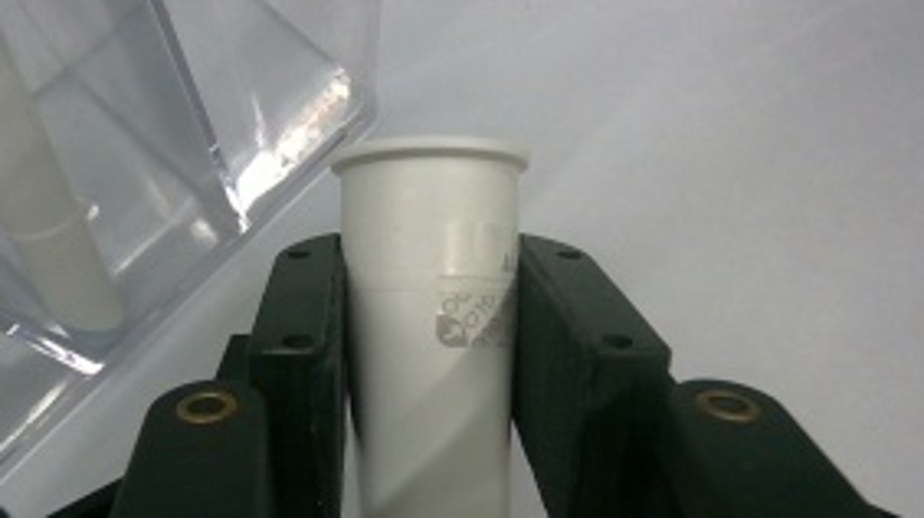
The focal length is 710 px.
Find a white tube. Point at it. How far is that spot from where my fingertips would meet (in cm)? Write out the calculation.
Where the fingertips would meet: pixel (411, 297), depth ≈ 10.8 cm
White tube: pixel (430, 362), depth ≈ 8.4 cm
Ahead = object depth − fingertip depth = 8.4 − 10.8 = -2.4 cm
Right of the fingertips ≈ 0.1 cm
Down from the fingertips ≈ 0.9 cm
Distance = √(ahead² + right² + down²) = √((-2.4)² + 0.1² + 0.9²) = 2.6 cm
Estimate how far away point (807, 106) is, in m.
0.161
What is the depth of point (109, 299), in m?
0.148
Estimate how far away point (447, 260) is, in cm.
8.3
